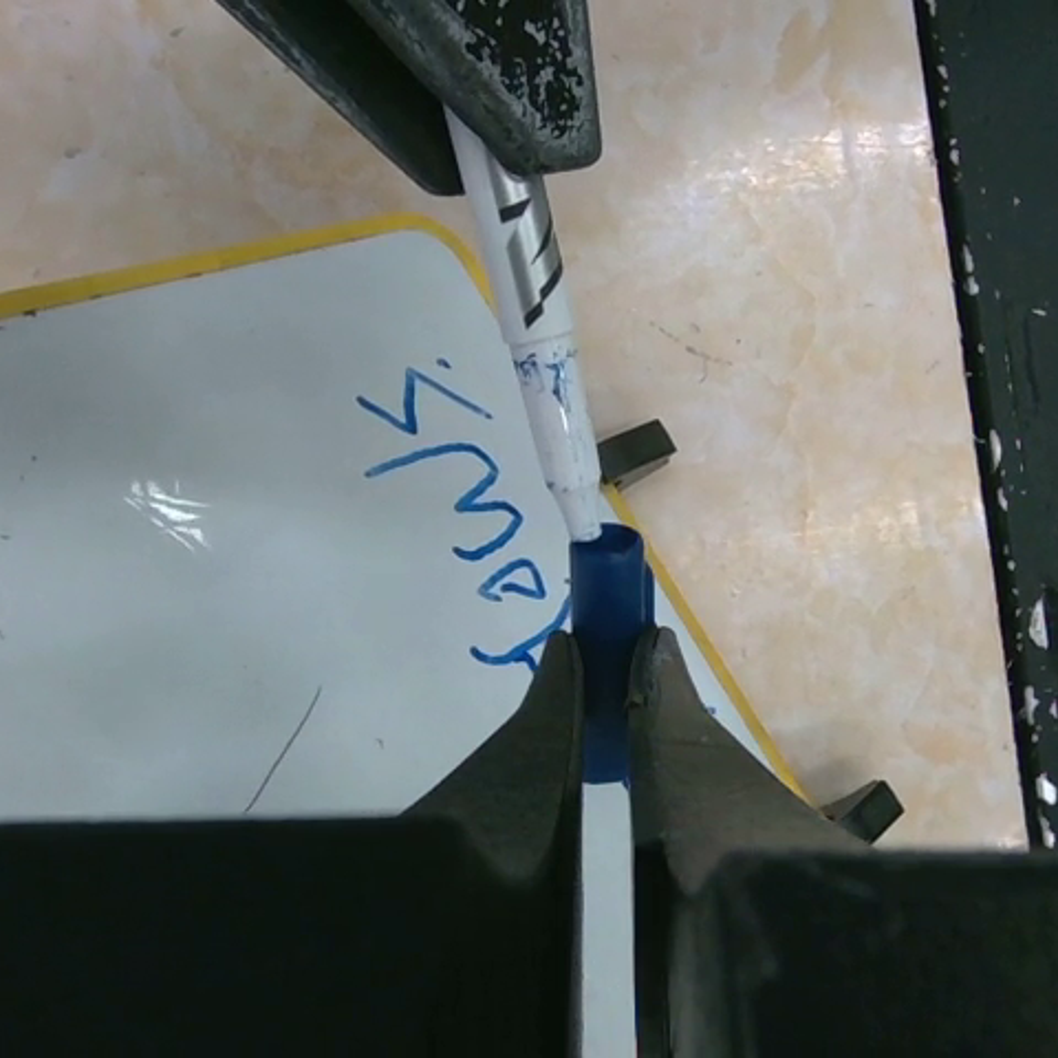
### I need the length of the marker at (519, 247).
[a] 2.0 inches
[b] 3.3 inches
[a] 2.0 inches

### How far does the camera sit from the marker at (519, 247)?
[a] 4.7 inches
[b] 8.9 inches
[a] 4.7 inches

